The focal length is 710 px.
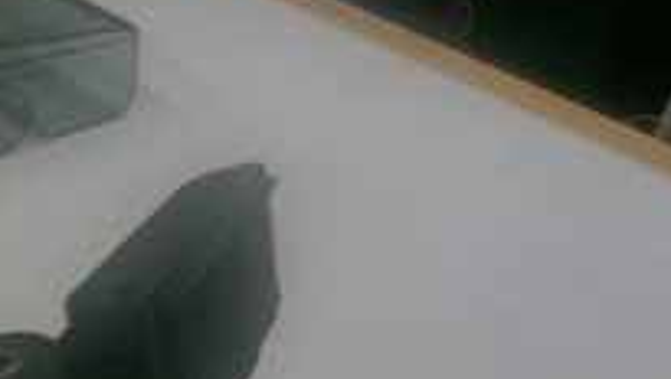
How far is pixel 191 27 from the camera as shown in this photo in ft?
1.700

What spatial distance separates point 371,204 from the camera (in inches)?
14.18

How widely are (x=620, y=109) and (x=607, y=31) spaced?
20.2 cm

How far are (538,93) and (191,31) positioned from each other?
10.64 inches

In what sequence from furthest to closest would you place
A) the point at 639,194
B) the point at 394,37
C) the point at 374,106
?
the point at 394,37, the point at 374,106, the point at 639,194

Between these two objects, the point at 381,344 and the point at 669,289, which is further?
the point at 669,289

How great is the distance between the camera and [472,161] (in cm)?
41.2

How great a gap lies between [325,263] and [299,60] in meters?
0.220

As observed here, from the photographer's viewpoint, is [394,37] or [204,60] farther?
[394,37]

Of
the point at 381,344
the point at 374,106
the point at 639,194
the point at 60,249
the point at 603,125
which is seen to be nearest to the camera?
the point at 381,344

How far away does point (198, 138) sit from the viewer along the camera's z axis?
39.3 centimetres

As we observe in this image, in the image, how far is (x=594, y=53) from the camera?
1.717 meters

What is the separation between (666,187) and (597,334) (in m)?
0.168

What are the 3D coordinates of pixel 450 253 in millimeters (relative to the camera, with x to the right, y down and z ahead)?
(55, 30, 334)

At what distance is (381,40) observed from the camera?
60.3 centimetres

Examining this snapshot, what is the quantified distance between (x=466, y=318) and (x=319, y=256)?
7.1 centimetres

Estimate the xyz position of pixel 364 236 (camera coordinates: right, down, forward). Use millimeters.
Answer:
(15, 22, 336)

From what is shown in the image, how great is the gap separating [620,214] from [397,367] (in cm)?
18.7

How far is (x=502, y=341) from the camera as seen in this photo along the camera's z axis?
28.6cm

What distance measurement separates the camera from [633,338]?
0.296m

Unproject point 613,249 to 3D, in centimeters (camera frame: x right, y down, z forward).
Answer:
(14.5, 3.2, 35.2)

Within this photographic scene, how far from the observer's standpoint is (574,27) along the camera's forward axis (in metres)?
1.795
